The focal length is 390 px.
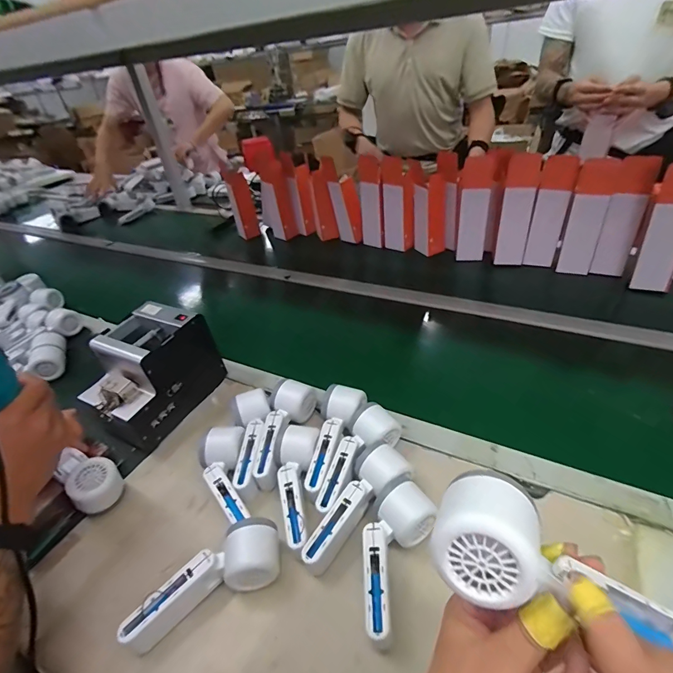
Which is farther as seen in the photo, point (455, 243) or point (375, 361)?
point (375, 361)

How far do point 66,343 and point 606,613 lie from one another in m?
0.914

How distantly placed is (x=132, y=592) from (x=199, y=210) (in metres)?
1.267

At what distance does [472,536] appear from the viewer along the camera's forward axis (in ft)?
0.707

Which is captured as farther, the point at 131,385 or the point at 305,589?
the point at 131,385

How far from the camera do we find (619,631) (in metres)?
0.181

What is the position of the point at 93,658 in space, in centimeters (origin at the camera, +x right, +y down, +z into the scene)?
(-23.7, 31.5, 39.1)

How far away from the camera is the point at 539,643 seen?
206mm

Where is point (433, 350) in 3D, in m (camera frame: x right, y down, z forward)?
(0.335, 0.046, 1.325)

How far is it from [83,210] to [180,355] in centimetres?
120.1

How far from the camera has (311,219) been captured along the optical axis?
3.672 feet

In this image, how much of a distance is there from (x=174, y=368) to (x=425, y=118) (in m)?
1.095

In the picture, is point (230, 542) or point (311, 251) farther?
point (311, 251)

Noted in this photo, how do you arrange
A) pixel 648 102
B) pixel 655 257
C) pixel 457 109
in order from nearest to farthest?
1. pixel 655 257
2. pixel 648 102
3. pixel 457 109

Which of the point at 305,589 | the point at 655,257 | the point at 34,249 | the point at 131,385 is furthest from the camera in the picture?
the point at 34,249

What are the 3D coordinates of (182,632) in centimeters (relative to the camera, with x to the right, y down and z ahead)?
(-15.5, 29.9, 40.2)

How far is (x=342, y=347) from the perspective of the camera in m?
1.357

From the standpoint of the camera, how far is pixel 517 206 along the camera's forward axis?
82.0 centimetres

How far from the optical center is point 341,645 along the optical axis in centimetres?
38.0

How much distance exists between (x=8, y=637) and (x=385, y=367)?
3.704 feet

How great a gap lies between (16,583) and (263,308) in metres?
0.977

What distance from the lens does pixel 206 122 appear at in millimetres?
1553

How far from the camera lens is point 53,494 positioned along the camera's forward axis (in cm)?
50.5
